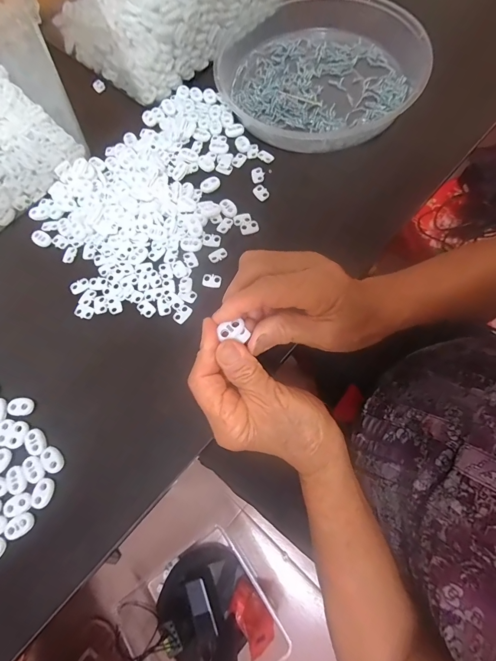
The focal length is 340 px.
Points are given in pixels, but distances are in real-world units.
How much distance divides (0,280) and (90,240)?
3.96 inches

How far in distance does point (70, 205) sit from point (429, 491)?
17.57 inches

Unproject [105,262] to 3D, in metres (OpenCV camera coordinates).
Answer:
(-0.146, -0.069, 0.346)

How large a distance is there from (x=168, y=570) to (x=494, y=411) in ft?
3.100

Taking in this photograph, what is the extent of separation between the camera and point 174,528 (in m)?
0.923

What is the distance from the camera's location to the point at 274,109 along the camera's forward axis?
39.9 cm

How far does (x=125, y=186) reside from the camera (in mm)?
367

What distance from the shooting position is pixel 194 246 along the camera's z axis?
344mm

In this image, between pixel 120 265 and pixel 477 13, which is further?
pixel 477 13

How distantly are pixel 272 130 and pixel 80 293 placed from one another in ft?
0.923

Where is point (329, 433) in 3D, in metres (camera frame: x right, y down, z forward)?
(0.056, 0.070, 0.230)

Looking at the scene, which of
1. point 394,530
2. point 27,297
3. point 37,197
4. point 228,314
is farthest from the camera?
point 37,197

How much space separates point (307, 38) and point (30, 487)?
591 millimetres

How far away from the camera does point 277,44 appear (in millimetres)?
437

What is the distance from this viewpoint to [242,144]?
15.15 inches

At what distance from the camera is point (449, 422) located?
297 millimetres

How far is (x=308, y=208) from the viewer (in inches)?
14.21

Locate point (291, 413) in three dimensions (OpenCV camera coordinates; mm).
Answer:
(29, 55, 223)

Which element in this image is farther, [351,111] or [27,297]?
[351,111]

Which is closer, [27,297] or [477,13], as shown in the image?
[27,297]

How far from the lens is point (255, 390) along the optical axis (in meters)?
0.225

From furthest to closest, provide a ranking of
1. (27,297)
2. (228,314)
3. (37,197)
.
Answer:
(37,197)
(27,297)
(228,314)

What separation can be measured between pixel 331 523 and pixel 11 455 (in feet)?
0.879
